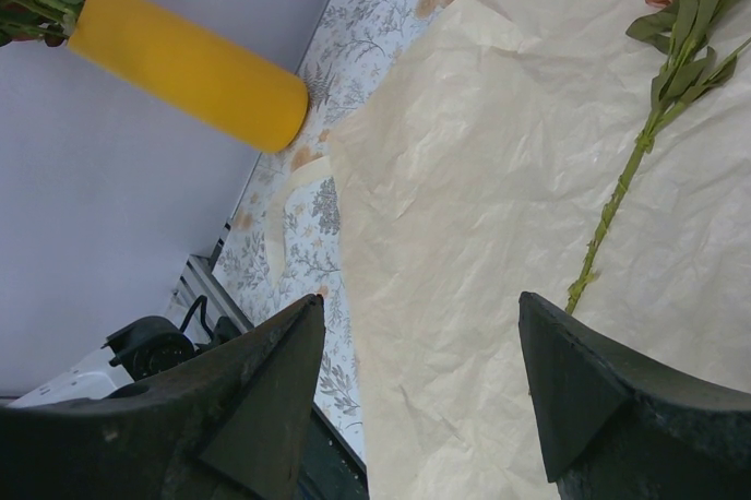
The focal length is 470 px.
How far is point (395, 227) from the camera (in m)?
0.489
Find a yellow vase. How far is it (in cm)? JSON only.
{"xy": [163, 52], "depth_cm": 53.7}
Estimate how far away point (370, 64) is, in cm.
60.3
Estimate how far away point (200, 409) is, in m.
0.068
